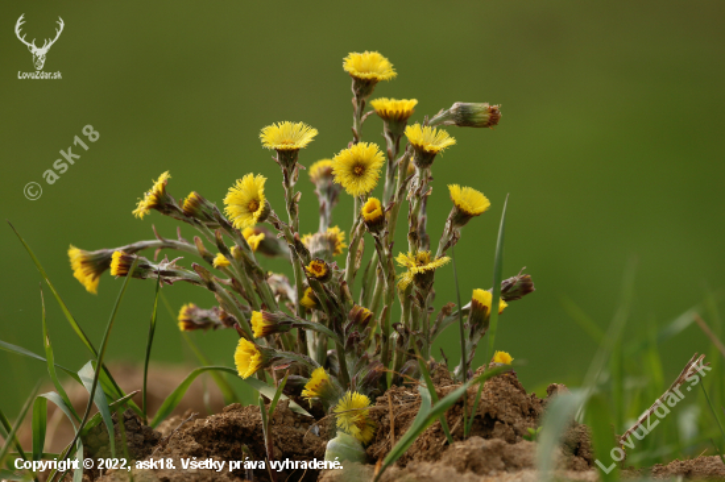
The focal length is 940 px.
Q1. Let me check the distance from the hairy flower stem seen at [357, 117] to the yellow flower seen at [288, 136].
A1. 3.7 centimeters

Q2. Please tell me how long the green grass blade seen at [74, 321] is.
A2. 10.6 centimeters

Q3. gripper aperture needed for the hairy flower stem seen at [357, 117]?
A3. 0.4 centimeters

Q4. Longest side of the yellow flower seen at [288, 136] — how long?
A4. 2.4 centimeters

